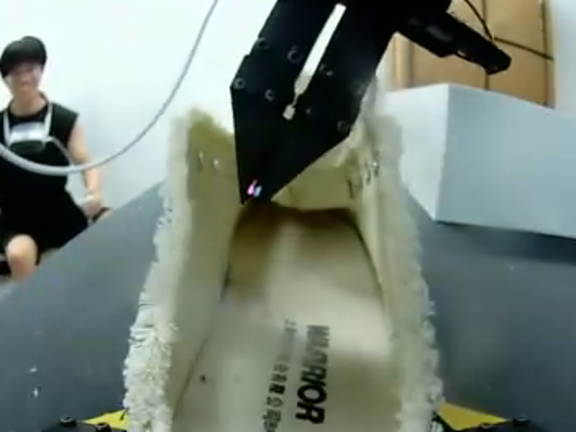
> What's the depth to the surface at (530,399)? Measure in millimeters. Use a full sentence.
From where the picture was taken, the surface at (530,399) is about 109 mm away.
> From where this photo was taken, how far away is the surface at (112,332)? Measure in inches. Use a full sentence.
The surface at (112,332) sits 6.3 in from the camera.
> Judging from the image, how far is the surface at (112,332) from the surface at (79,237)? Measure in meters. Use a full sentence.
The real-world distance between the surface at (112,332) and the surface at (79,237) is approximately 0.190 m.
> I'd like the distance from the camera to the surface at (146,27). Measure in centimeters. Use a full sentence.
Along the camera's viewing axis, the surface at (146,27) is 141.0 cm out.
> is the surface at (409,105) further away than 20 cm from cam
yes
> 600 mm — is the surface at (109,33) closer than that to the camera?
no
